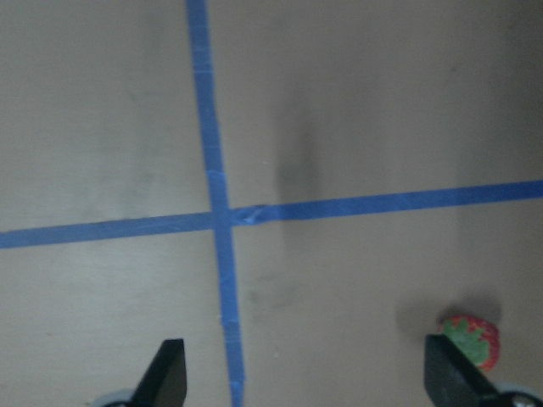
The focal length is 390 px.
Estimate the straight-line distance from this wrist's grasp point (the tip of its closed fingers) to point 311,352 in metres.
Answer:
0.080

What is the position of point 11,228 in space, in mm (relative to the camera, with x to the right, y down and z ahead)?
(-144, 13, 216)

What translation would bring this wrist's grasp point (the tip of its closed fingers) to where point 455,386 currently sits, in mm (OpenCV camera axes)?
(44, -2, -40)

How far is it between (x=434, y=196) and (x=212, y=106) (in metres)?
0.127

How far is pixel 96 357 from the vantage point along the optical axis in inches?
9.22

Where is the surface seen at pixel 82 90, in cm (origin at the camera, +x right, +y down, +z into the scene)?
(-9.6, -5.8, 19.9)

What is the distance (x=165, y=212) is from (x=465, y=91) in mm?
169

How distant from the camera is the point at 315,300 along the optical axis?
0.742 ft

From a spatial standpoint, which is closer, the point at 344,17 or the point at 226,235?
the point at 344,17

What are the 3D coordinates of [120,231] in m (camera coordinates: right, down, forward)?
(-0.083, 0.014, 0.216)

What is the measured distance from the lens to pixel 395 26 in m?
0.193

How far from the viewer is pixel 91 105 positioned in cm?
20.1

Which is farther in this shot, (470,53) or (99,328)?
(99,328)

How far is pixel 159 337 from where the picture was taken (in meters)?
0.231

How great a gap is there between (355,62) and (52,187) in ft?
0.563

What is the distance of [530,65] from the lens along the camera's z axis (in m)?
0.197

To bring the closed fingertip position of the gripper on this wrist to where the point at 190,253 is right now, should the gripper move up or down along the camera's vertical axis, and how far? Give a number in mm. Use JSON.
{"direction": "up", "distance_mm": 30}

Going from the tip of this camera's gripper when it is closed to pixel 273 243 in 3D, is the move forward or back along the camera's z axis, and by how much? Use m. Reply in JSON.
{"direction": "forward", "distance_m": 0.058}

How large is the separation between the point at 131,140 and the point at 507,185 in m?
0.201

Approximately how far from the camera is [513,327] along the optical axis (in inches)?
9.11

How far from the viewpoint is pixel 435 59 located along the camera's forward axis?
19.7 cm

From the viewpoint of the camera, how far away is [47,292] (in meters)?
0.224

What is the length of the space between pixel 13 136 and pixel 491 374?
0.304 m

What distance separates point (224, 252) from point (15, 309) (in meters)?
0.127
